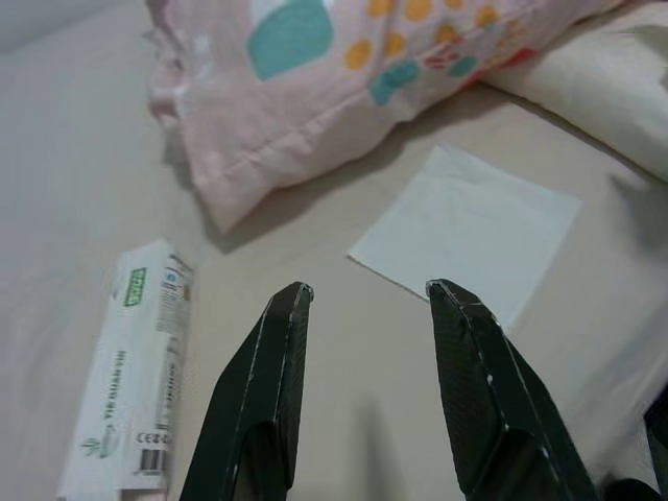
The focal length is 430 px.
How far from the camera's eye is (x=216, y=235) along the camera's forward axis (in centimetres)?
28.7

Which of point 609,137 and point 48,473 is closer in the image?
point 48,473

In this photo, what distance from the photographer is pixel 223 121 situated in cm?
24.0

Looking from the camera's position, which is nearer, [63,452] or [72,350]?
[63,452]

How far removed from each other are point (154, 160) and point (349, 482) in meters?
0.292

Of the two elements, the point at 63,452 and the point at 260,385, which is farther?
the point at 63,452

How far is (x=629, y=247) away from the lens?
0.816ft

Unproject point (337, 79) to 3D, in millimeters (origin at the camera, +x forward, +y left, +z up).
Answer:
(233, 0, 93)

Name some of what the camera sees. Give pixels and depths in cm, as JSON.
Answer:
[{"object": "tissue", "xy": [470, 223], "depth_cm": 26.7}, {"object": "packet", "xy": [130, 365], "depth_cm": 21.1}]

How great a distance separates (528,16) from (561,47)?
2.30 inches

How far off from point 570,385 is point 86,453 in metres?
0.230

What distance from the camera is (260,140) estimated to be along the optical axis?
23.5 cm

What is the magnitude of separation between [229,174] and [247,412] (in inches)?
7.54

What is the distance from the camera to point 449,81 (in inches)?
11.04

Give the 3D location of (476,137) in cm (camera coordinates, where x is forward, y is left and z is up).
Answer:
(31.2, -10.2, 8.2)

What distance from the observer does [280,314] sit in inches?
3.38

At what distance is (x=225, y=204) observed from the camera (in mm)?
244

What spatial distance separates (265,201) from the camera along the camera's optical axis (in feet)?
0.972
